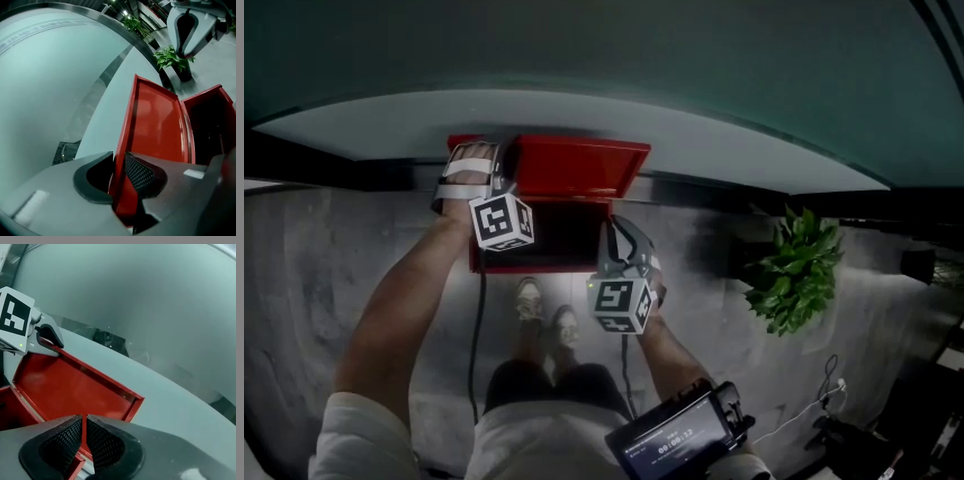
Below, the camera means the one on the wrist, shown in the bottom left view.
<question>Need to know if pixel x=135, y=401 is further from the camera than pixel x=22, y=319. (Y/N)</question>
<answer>Y</answer>
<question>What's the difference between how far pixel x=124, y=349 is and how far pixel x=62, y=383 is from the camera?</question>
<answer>58 millimetres</answer>
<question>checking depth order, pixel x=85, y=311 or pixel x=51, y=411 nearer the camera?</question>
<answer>Pixel x=51, y=411</answer>
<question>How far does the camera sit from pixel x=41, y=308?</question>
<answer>325 millimetres</answer>
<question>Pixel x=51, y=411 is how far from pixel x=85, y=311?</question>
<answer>324 millimetres</answer>
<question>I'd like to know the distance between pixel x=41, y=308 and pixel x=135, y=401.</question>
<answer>501 millimetres</answer>
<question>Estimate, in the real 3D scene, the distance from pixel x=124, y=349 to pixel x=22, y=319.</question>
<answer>247 millimetres</answer>
